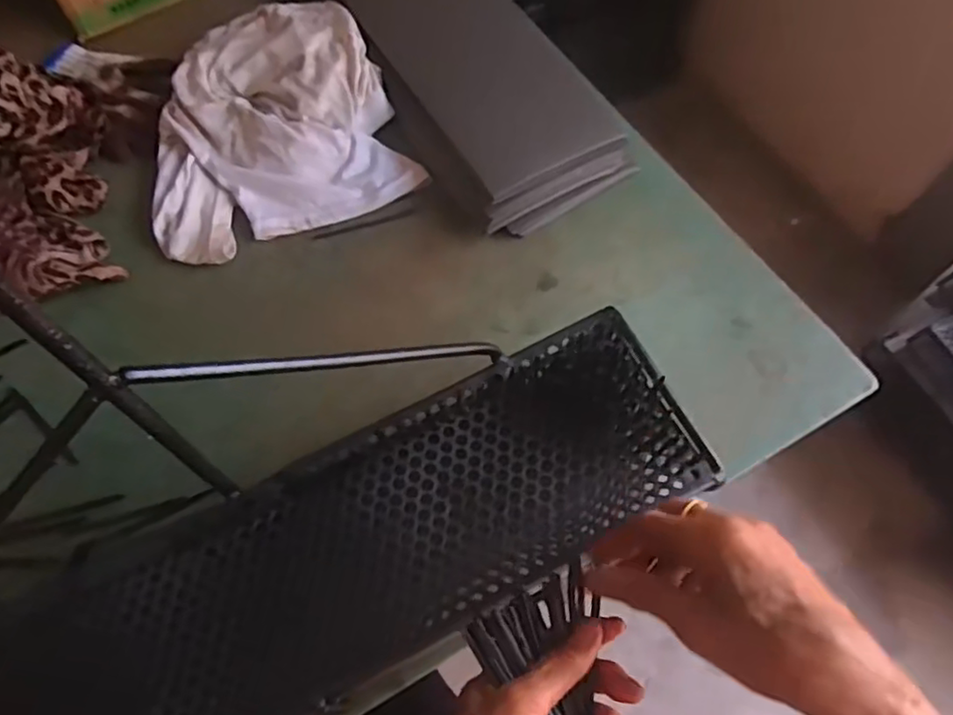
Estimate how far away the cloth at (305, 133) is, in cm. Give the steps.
Edges: (151, 218), (392, 108)
Physical size ≈ 25.6 cm
Apparent size = sqrt((392 - 151)^2 + (218 - 108)^2) = 265 px
Focal length ≈ 660 px
Distance = focal length * physical size / apparent size = 660 * 25.6 / 265 = 63.8 cm
